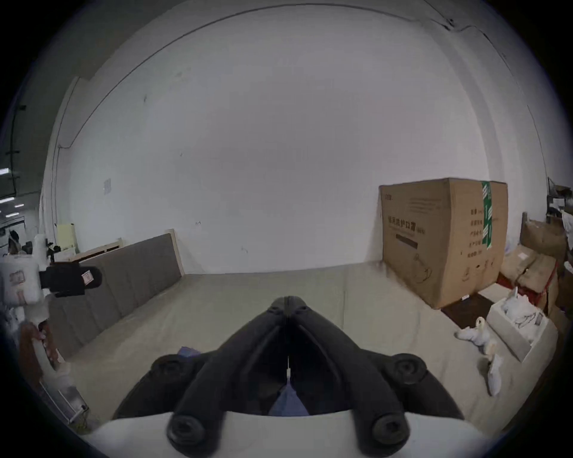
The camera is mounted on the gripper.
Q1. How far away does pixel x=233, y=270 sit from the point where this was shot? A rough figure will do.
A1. Depth: 115 centimeters.

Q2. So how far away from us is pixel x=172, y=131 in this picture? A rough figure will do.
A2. Roughly 102 centimeters from the viewpoint.

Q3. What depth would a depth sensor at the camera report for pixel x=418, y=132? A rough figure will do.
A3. It's about 83 centimeters away.

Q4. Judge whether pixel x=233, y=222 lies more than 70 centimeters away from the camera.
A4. Yes

